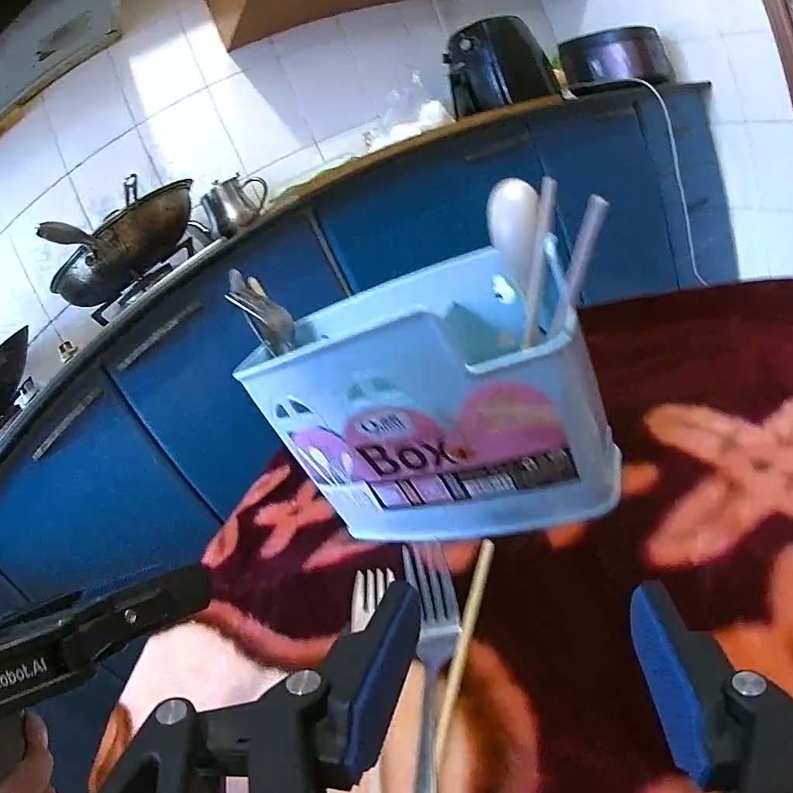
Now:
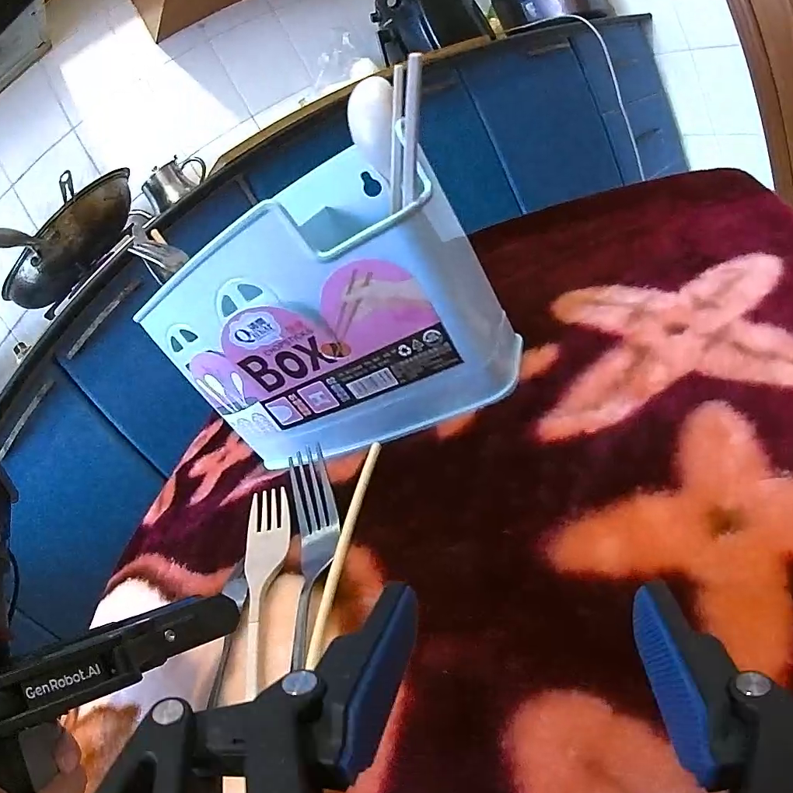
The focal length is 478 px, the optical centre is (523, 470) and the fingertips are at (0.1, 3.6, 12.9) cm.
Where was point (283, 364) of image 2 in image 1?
[403, 456]
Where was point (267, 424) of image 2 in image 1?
[368, 501]
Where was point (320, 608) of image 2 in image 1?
[446, 699]
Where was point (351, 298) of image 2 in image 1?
[489, 412]
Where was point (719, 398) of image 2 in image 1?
out of view
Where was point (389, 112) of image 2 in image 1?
[535, 223]
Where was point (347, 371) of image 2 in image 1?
[467, 471]
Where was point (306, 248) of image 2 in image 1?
[455, 360]
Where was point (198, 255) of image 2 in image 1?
[334, 338]
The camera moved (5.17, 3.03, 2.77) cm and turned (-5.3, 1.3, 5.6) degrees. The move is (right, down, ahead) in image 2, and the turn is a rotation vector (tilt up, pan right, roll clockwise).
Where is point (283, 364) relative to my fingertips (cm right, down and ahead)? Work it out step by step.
Match in image 1: (403, 456)
Lens distortion: too large to triangulate
Depth ≈ 21.6 cm
Right of the camera ≈ -12.2 cm
Down from the camera ≈ -5.4 cm
From the fingertips = (right, down, depth) − fingertips = (-12.2, -5.4, 21.6) − (0.1, 3.6, 12.9) = (-12.3, -9.0, 8.7) cm
Between the fingers? no
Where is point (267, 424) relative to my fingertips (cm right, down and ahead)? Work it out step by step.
Match in image 1: (368, 501)
Lens distortion: too large to triangulate
Depth ≈ 25.5 cm
Right of the camera ≈ -15.2 cm
Down from the camera ≈ -2.8 cm
From the fingertips = (right, down, depth) − fingertips = (-15.2, -2.8, 25.5) − (0.1, 3.6, 12.9) = (-15.3, -6.4, 12.6) cm
Between the fingers? no
